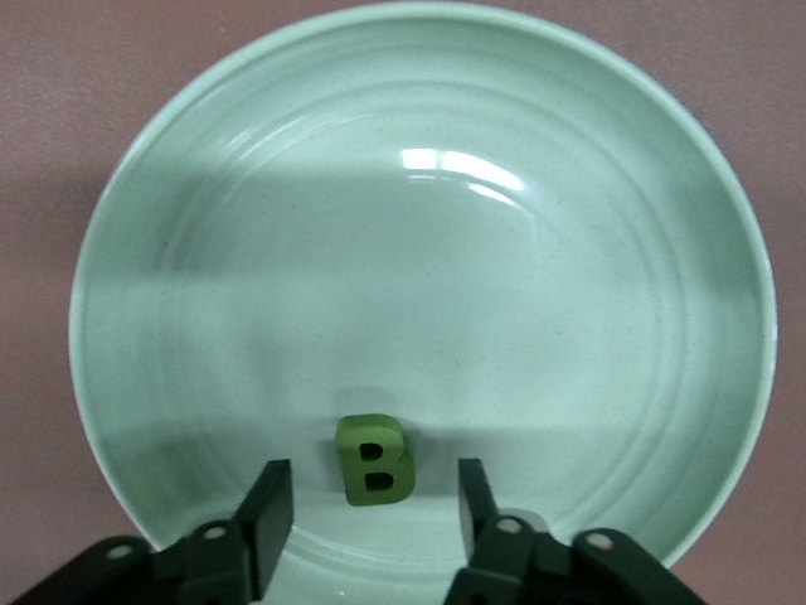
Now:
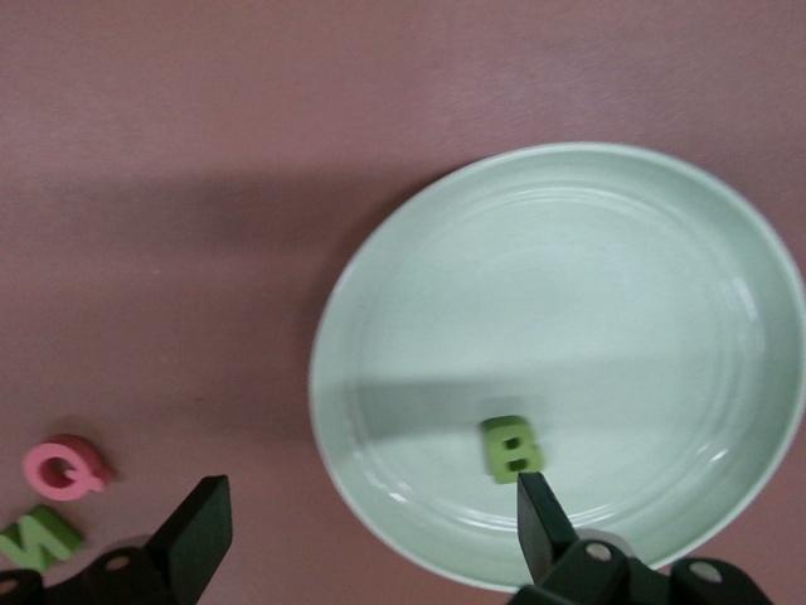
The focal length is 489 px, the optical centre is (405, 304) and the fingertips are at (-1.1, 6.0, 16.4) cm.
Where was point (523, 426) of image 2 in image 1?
[387, 430]
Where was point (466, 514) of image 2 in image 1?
[311, 544]
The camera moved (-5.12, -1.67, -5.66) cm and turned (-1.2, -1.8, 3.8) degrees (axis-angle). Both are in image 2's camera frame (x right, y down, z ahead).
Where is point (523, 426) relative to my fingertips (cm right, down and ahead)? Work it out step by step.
In image 1: (387, 430)
Lens distortion: small
Corrected for the turn = (387, 430) rotated by (1.2, 1.8, -3.8) degrees = (410, 419)
Parallax in x = 410 - 523 = -113 px
Pixels from centre = 410 - 405 = 5 px
Depth = (focal length · move right - pixels from centre · move ahead) / parallax = (489 · (-5.12) - 5 · (-5.66)) / (-113) = (-2503.68 - (-28.3)) / (-113) = -2475.38 / (-113) = 21.9 cm
Right of the camera = (x - centre x) · depth / focal length = (523 - 405) · 21.9 / 489 = 5.3 cm
Down from the camera = (y - centre y) · depth / focal length = (426 - 304) · 21.9 / 489 = 5.5 cm
From the fingertips = (right, down, depth) - fingertips = (5.3, 5.5, 21.9) - (-1.1, 6.0, 16.4) = (6.4, -0.5, 5.5) cm
If I closed now, would that point be between the fingertips? no
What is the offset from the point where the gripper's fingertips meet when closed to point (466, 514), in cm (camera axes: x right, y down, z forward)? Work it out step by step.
In image 1: (311, 544)
Lens distortion: small
Corrected for the turn = (311, 544) rotated by (1.2, 1.8, -3.8) degrees = (343, 535)
Parallax in x = 343 - 466 = -123 px
Pixels from centre = 343 - 405 = -62 px
Depth = (focal length · move right - pixels from centre · move ahead) / parallax = (489 · (-5.12) - (-62) · (-5.66)) / (-123) = (-2503.68 - 350.92) / (-123) = -2854.6 / (-123) = 23.2 cm
Right of the camera = (x - centre x) · depth / focal length = (466 - 405) · 23.2 / 489 = 2.9 cm
Down from the camera = (y - centre y) · depth / focal length = (514 - 304) · 23.2 / 489 = 10.0 cm
From the fingertips = (right, down, depth) - fingertips = (2.9, 10.0, 23.2) - (-1.1, 6.0, 16.4) = (4.0, 4.0, 6.8) cm
If I closed now, would that point be between the fingertips? no
